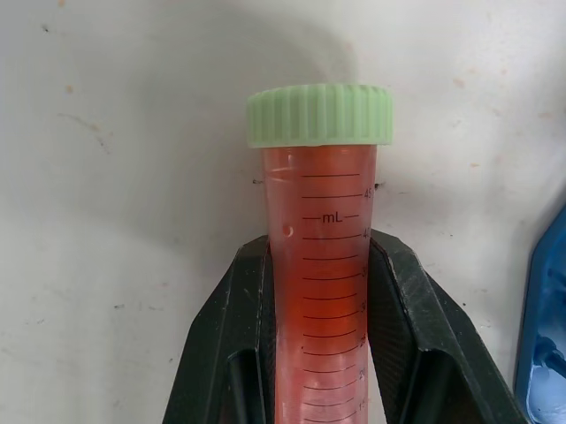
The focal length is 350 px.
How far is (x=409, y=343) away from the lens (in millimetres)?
60

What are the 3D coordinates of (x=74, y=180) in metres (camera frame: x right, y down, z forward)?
(-0.059, -0.009, 0.098)

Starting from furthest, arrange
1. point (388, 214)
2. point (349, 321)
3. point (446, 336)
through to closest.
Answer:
point (388, 214) → point (349, 321) → point (446, 336)

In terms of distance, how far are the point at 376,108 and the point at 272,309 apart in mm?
51

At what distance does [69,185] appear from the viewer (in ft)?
0.323

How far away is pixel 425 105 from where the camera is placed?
0.098 m

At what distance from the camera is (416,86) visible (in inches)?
3.79

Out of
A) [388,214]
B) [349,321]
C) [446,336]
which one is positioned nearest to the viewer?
[446,336]

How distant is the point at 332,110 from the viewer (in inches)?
2.74

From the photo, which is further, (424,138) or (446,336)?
(424,138)

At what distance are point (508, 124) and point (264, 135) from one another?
0.075 metres

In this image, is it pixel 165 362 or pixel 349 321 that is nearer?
pixel 349 321

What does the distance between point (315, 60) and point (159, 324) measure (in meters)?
0.091

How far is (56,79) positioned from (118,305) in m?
0.067

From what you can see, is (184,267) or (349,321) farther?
(184,267)

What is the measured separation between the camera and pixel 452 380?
0.187 feet

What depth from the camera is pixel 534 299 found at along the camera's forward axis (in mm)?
109

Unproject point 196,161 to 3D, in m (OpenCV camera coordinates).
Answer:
(-0.024, -0.014, 0.097)

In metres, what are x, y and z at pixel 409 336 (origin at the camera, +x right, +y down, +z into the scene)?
(0.022, 0.022, 0.061)

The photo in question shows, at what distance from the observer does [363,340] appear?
0.088 meters

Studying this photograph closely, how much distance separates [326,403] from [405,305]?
4.3 cm

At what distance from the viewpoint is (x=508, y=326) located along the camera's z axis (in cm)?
11.6

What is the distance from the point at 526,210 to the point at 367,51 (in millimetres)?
70
